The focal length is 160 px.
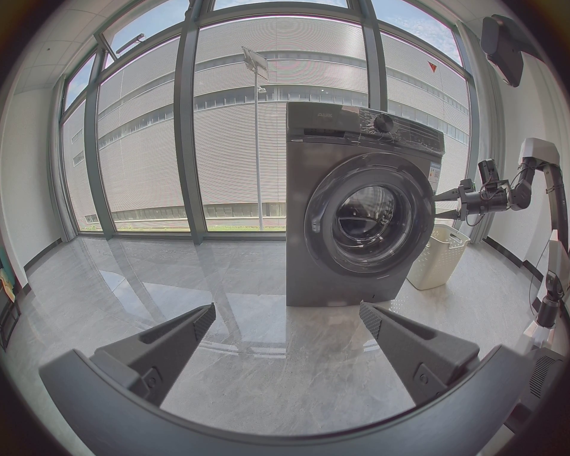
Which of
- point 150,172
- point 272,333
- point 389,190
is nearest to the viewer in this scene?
point 389,190

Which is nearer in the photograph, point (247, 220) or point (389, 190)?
point (389, 190)

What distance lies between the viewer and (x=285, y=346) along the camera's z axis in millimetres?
533

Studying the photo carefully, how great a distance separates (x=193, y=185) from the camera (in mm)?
1140

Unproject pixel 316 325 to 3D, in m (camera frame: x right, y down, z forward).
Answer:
(0.141, 0.439, 0.623)

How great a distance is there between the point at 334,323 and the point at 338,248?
1.204ft

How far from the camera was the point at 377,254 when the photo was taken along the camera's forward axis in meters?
0.569

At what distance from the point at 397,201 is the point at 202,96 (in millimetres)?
1458

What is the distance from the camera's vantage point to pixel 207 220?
136.2cm

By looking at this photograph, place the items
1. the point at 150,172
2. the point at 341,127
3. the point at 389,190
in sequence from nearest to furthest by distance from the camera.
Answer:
the point at 341,127 < the point at 389,190 < the point at 150,172

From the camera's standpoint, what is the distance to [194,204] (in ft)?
3.836

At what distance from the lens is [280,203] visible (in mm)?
1282

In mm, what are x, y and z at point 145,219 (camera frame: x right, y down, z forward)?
(-1515, -89, 1326)

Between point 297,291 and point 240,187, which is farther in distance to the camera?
point 240,187

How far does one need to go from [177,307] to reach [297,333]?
0.630 metres

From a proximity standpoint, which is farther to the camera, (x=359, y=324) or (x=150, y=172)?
(x=150, y=172)

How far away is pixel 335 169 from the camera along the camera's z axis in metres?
0.427

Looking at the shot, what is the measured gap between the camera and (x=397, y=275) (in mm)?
610

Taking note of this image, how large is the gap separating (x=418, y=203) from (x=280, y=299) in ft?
2.490

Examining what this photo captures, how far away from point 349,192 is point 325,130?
204 mm

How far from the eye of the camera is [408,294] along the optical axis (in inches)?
28.54

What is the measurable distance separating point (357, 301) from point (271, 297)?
438mm

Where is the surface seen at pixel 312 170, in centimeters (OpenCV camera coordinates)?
(8.1, -17.1, 44.4)
